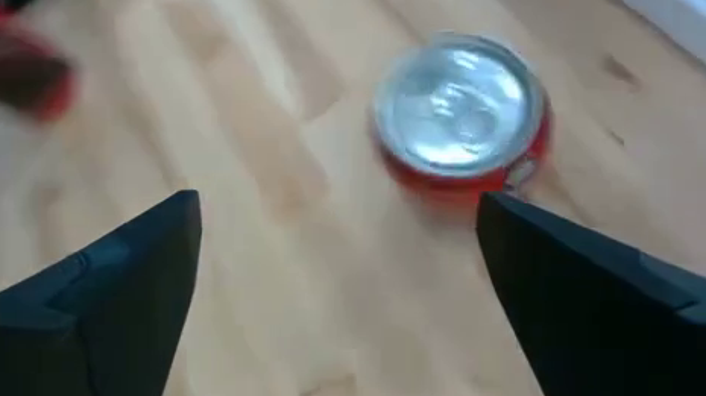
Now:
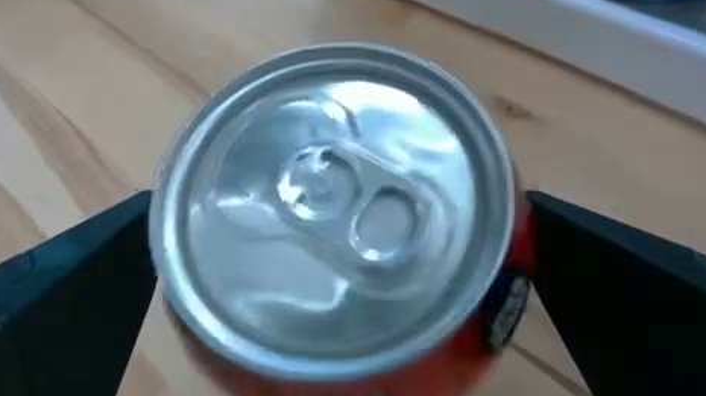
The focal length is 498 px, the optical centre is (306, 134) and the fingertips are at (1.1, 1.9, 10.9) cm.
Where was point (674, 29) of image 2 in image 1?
out of view
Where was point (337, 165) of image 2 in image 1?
[461, 95]
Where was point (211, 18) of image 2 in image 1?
out of view
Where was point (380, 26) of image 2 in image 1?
out of view
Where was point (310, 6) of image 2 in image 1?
out of view
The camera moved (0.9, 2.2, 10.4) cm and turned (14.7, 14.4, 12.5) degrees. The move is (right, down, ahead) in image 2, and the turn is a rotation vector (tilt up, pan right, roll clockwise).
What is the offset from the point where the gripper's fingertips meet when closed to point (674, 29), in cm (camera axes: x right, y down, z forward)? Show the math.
Same point in image 1: out of view, so can't triangulate
Estimated depth ≈ 17.3 cm
Right of the camera ≈ 13.0 cm
Down from the camera ≈ -3.7 cm
Offset = (right, down, depth) − fingertips = (13.0, -3.7, 17.3) − (1.1, 1.9, 10.9) = (11.9, -5.6, 6.4) cm
Between the fingers? no
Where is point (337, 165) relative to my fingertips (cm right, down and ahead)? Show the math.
Same point in image 1: (461, 95)
Lens distortion: small, but the point shifts too little to triangulate reliably
Estimated depth ≈ 7.8 cm
Right of the camera = (x − centre x) × depth ÷ focal length = (337 − 306) × 7.8 ÷ 498 = 0.5 cm
Down from the camera = (y − centre y) × depth ÷ focal length = (165 − 134) × 7.8 ÷ 498 = 0.5 cm
Offset = (right, down, depth) − fingertips = (0.5, 0.5, 7.8) − (1.1, 1.9, 10.9) = (-0.6, -1.4, -3.1) cm
Between the fingers? no
